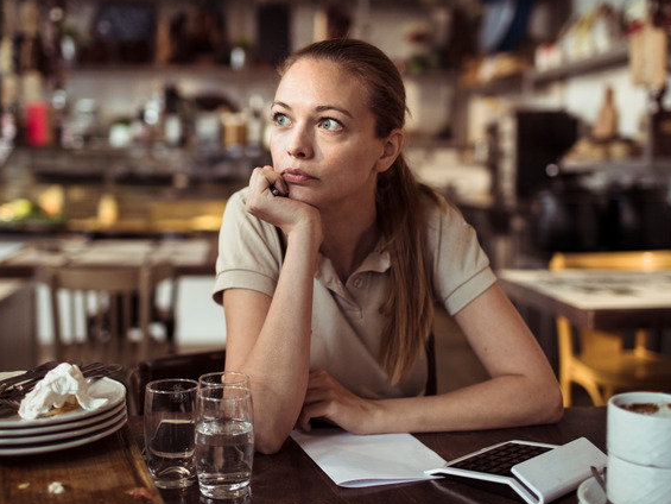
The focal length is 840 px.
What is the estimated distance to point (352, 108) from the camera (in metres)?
1.51

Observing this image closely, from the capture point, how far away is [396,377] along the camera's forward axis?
163 centimetres

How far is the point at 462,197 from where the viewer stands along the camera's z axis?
7340mm

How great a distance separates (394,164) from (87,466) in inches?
37.6

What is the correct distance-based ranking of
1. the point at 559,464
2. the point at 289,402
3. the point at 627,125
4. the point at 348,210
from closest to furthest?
the point at 559,464
the point at 289,402
the point at 348,210
the point at 627,125

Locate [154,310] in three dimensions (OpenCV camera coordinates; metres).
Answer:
(-0.89, 0.29, 4.12)

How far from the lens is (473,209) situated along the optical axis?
6515mm

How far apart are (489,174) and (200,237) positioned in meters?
3.08

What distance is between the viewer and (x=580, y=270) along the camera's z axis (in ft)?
11.4

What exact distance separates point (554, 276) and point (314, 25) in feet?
15.3

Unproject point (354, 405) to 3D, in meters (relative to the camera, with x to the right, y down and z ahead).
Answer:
(0.03, 0.25, 1.35)

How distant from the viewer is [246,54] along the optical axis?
6889 mm

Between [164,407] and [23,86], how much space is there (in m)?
6.57

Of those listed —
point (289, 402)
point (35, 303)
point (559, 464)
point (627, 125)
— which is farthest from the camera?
point (627, 125)

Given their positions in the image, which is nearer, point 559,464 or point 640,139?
point 559,464

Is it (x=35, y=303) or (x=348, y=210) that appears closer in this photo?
(x=348, y=210)

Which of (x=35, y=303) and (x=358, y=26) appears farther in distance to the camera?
(x=358, y=26)

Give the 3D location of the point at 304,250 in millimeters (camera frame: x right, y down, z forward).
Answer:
(-53, -3, 1443)

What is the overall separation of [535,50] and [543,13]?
55 cm

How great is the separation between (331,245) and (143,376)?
45 cm

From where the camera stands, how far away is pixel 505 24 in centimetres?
628

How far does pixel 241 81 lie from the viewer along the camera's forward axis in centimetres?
713

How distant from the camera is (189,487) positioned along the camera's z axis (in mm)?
1081
